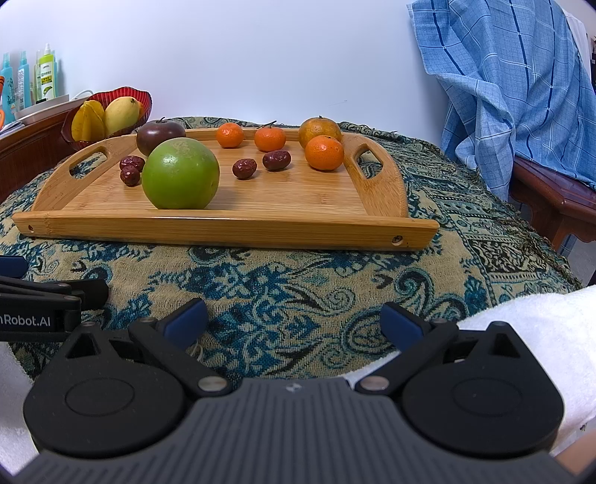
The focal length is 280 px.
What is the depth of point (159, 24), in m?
0.513
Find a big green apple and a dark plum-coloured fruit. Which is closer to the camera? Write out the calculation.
Big green apple: at (181, 172), depth ≈ 17.2 cm
Dark plum-coloured fruit: at (245, 167), depth ≈ 25.7 cm
Compare the depths: 17.2 < 25.7
Closer: big green apple
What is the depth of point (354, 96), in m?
0.647
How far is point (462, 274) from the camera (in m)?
0.179
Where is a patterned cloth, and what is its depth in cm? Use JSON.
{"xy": [288, 313], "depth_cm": 15.3}
